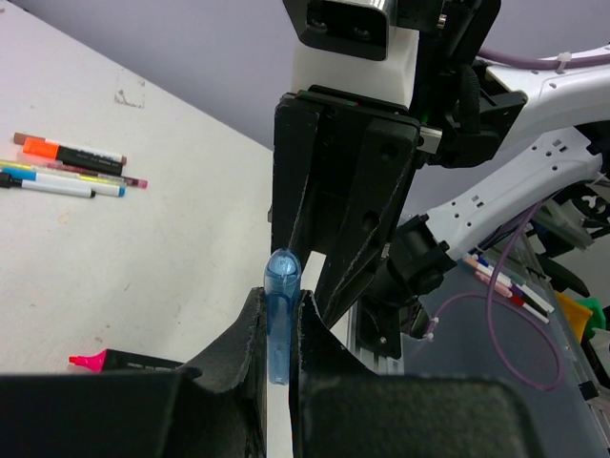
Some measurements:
What's the range from the camera to the surface at (262, 204)? A rough figure will do.
=> 598 millimeters
How far do you reckon the surface at (305, 159) is from the surface at (135, 171)? A rough figure will do.
=> 413 millimeters
Range to the surface at (438, 77)? A rough figure will do.
=> 235 millimeters
the depth at the surface at (135, 171)? A rough figure will do.
=> 507 millimeters
Identify the one closer to the camera: the surface at (522, 245) or the surface at (121, 198).
=> the surface at (121, 198)
